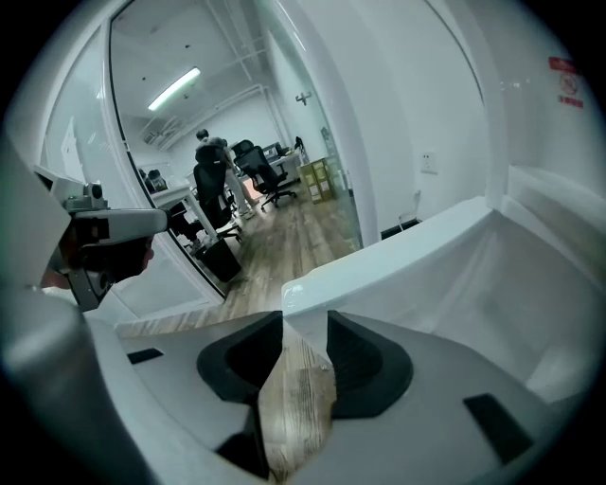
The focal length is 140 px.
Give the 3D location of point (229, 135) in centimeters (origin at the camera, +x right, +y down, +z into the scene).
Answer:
(-200.9, -286.8, 312.9)

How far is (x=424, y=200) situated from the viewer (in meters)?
0.50

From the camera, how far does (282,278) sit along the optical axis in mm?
776

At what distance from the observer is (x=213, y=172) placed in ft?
3.99

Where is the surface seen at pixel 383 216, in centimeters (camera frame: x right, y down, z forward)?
(35.7, -11.1, 59.0)

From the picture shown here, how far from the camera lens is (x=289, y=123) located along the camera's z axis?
3.00 m

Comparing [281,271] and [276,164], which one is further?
[276,164]

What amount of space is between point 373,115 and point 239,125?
421.1 centimetres

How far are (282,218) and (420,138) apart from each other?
1465mm

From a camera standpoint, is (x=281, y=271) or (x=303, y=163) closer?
(x=281, y=271)

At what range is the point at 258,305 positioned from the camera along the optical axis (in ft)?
2.19

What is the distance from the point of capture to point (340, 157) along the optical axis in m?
0.52

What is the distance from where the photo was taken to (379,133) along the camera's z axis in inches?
16.39

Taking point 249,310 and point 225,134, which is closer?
point 249,310

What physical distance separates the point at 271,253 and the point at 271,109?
398.2 centimetres

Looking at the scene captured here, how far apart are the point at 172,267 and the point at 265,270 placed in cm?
55.6

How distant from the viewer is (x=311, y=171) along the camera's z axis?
1.51m

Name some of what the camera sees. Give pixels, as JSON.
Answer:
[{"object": "cabinet door", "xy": [407, 251]}]
